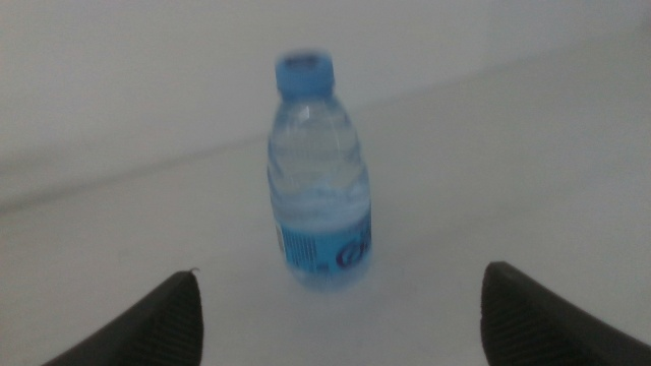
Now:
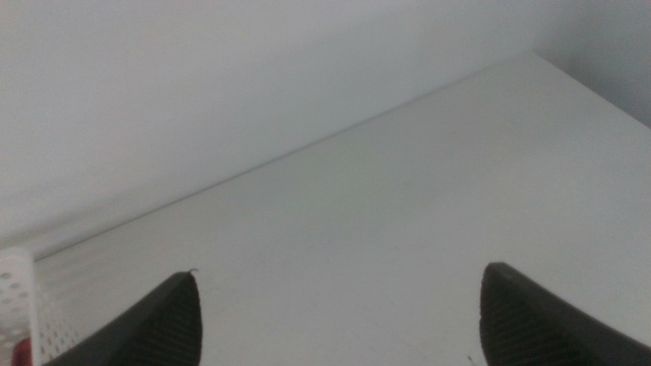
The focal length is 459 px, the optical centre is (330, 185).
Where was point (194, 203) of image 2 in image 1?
[187, 160]
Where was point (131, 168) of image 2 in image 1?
[101, 89]
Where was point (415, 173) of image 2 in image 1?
[488, 129]
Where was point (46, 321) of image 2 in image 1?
out of view
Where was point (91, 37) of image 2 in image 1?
out of view
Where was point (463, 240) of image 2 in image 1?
[569, 203]
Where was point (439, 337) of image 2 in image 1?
hidden
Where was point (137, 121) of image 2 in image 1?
[106, 13]
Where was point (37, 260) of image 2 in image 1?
out of view
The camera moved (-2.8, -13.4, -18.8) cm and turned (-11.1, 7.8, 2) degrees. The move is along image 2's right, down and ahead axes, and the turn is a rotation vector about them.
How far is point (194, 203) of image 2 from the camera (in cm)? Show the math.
In image 1: (187, 160)
Lens distortion: small
With the camera's turn undone = (187, 160) rotated by (11.1, -7.8, -2) degrees = (107, 71)
Disparity in y = 71 - 203 = -132 px
Pixels from centre = 71 - 185 = -114 px
Depth = (focal length × move down - pixels from centre × move ahead) / disparity = (459 × (-13.4) - (-114) × (-18.8)) / (-132) = (-6150.6 - 2143.2) / (-132) = -8293.8 / (-132) = 62.8 cm
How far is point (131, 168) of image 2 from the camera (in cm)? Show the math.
In image 1: (101, 89)
Lens distortion: small
With the camera's turn undone = (101, 89) rotated by (11.1, -7.8, -2) degrees = (-8, -12)
Disparity in y = -12 - 168 = -180 px
Pixels from centre = -12 - 185 = -197 px
Depth = (focal length × move down - pixels from centre × move ahead) / disparity = (459 × (-13.4) - (-197) × (-18.8)) / (-180) = (-6150.6 - 3703.6) / (-180) = -9854.2 / (-180) = 54.7 cm
